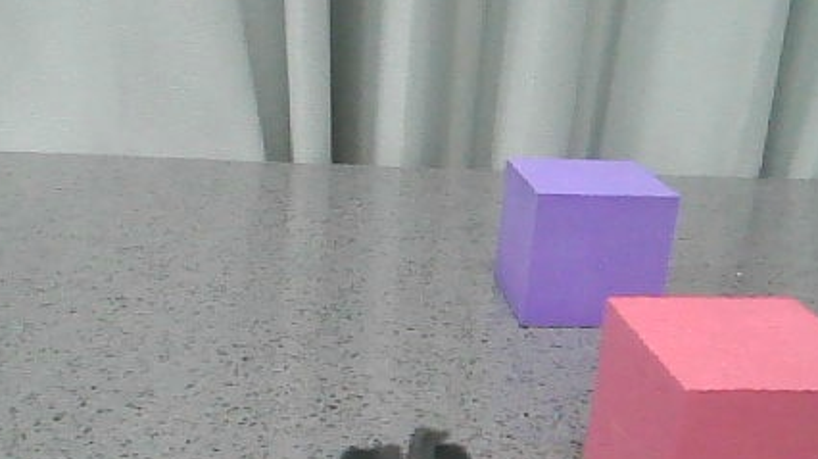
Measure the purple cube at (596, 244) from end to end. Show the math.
Physical size ≈ 7.9 cm
Endpoints: (499, 240), (672, 248)
Size in the image = sqrt((672 - 499)^2 + (248 - 240)^2) = 173 px
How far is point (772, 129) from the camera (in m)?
0.698
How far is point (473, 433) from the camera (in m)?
0.319
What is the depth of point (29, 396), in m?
0.325
